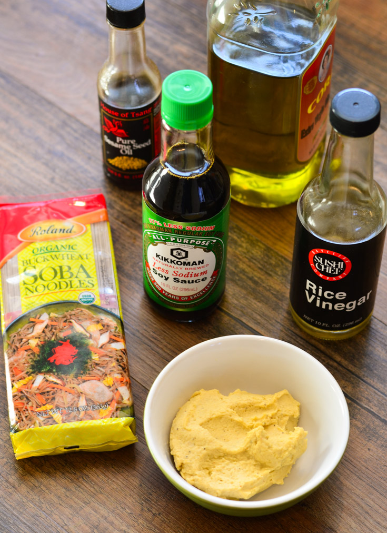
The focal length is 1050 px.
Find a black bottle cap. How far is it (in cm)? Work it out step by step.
Location: (355, 112)
Endpoints: (330, 107), (379, 118)
Apparent span = √((379 - 330)² + (118 - 107)²) = 50 px
True span ≈ 3.2 cm
Distance from the camera = focal length · true span / apparent span = 1050 · 3.2 / 50 = 67.2 cm
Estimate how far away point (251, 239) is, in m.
0.873
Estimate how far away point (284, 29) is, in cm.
80.5
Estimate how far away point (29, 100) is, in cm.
96.9
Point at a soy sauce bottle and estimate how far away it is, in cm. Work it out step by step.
Location: (185, 205)
Endpoints: (185, 319), (187, 70)
Apparent span = √((187 - 185)² + (319 - 70)²) = 249 px
True span ≈ 17.7 cm
Distance from the camera = focal length · true span / apparent span = 1050 · 17.7 / 249 = 74.6 cm
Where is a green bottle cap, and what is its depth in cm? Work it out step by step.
Location: (187, 100)
Endpoints: (186, 70), (188, 130)
Apparent span = √((188 - 186)² + (130 - 70)²) = 60 px
True span ≈ 4.0 cm
Distance from the camera = focal length · true span / apparent span = 1050 · 4.0 / 60 = 70.0 cm
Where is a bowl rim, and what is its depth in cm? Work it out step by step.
Location: (246, 503)
Endpoints: (145, 430), (346, 440)
Apparent span = √((346 - 145)² + (440 - 430)²) = 201 px
True span ≈ 12.9 cm
Distance from the camera = focal length · true span / apparent span = 1050 · 12.9 / 201 = 67.4 cm
